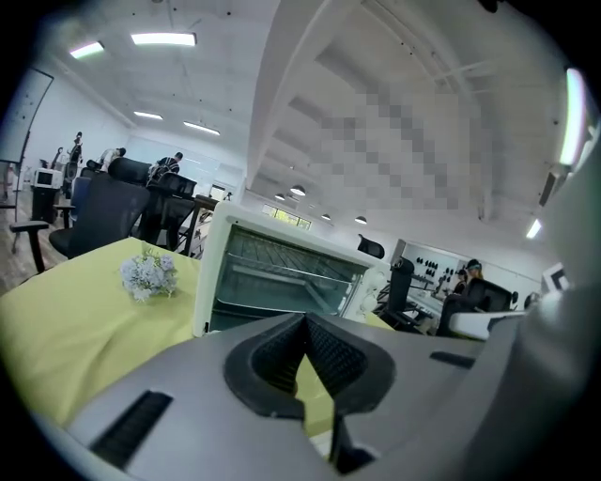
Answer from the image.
Distance between the point at <385, 238> and the point at <173, 219> please
Answer in feet. 21.8 ft
Which is closer: the point at <173, 219>, the point at <385, 238>? The point at <173, 219>
So is the point at <367, 250> further from the camera than 1.8 ft, would you say? Yep
Taking 2 ft as the threshold, is the point at <188, 274> beyond it from the camera? Nope
